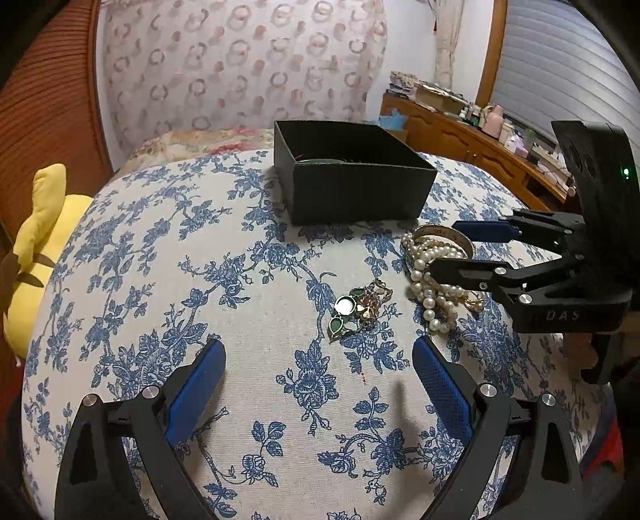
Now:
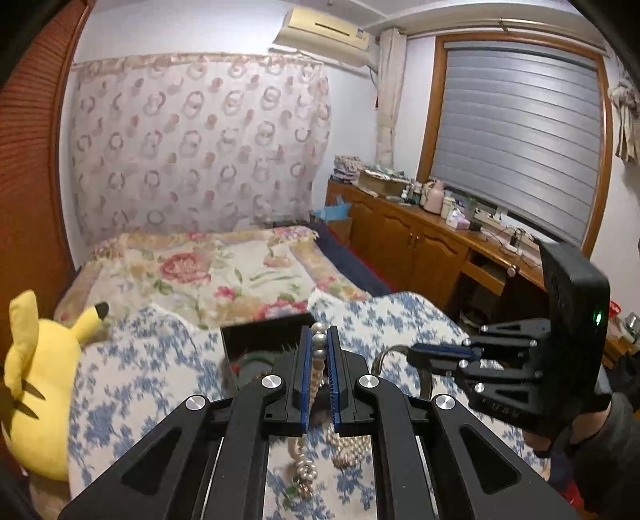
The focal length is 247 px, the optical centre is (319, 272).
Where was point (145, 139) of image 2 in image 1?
[189, 51]
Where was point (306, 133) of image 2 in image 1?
[361, 45]
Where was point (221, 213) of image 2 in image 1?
[271, 118]
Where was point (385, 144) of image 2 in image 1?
[444, 67]
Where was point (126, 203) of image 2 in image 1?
[170, 112]
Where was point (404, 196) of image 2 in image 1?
[462, 116]
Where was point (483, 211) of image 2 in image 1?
[541, 147]
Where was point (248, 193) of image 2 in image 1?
[299, 100]
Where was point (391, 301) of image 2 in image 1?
[458, 164]
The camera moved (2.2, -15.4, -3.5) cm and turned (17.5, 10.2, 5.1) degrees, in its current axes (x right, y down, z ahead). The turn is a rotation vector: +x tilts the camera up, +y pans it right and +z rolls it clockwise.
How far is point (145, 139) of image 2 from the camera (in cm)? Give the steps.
In image 1: (189, 51)
Lens distortion: too large to triangulate
Depth ≈ 132.8 cm
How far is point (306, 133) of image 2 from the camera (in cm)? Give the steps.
In image 1: (361, 45)
Lens distortion: too large to triangulate
Depth ≈ 194.2 cm
